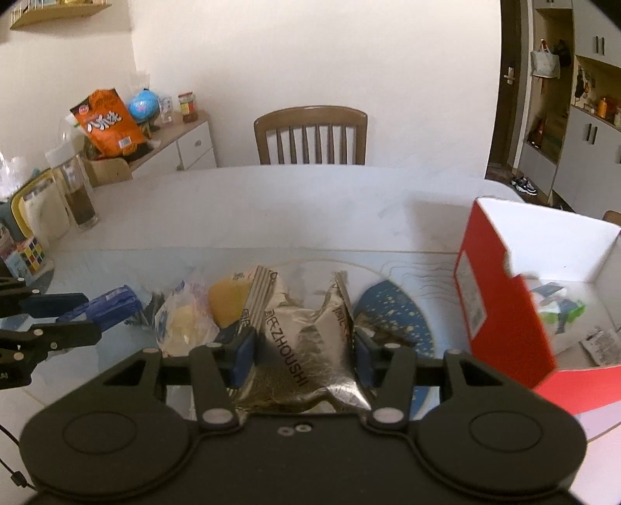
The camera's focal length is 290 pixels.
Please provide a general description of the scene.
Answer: The photo shows an indoor room with a pale table in the foreground, on which there are several packaged items and an open container. A black gripper is visible at the bottom, and part of another gripper appears at the left edge. A chair, a white wall, and storage cabinets are visible in the background.
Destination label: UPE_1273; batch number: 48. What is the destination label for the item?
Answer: UPE_1273
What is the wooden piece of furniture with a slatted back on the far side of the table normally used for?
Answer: It is normally used for a person to sit on.
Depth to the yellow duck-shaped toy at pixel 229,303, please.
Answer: That's 27.5 cm.
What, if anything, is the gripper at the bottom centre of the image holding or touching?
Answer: The gripper is holding a shiny foil package with dark lettering on it.
